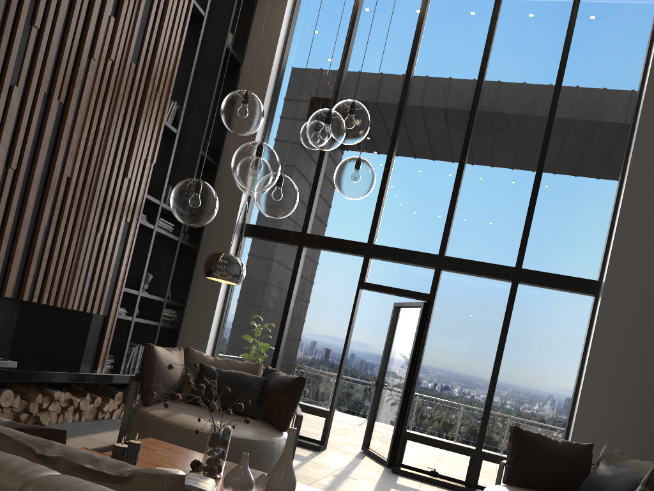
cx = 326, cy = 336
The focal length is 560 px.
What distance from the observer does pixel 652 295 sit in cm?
562

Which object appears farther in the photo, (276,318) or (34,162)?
(276,318)

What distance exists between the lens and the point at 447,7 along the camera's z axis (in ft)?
22.2

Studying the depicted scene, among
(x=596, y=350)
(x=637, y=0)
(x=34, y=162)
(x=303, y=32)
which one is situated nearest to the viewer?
(x=34, y=162)

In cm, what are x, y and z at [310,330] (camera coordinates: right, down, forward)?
(-21, -8, 689)

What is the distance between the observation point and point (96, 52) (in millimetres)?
4686

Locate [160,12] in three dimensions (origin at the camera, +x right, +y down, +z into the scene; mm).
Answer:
(-1585, -3085, 5325)

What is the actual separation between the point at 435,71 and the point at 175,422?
17.1 ft

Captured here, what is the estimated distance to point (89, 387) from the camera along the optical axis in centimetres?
603

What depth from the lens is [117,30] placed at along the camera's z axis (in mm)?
4834

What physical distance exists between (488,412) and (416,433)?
0.83 m

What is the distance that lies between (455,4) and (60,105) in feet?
15.8

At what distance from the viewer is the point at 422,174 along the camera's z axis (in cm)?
667

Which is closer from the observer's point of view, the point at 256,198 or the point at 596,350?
the point at 256,198

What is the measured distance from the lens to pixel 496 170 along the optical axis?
6432 mm

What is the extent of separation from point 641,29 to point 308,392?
217 inches

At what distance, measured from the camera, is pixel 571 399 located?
5.99 meters

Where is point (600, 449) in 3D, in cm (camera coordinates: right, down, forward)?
(275, 114, 563)

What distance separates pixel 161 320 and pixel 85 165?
2.24 metres

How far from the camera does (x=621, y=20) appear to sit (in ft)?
20.3

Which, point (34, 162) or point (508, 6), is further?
point (508, 6)

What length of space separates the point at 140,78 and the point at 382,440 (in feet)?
15.4

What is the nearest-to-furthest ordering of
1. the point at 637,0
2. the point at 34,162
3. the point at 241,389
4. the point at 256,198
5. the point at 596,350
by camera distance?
the point at 256,198 < the point at 34,162 < the point at 241,389 < the point at 596,350 < the point at 637,0
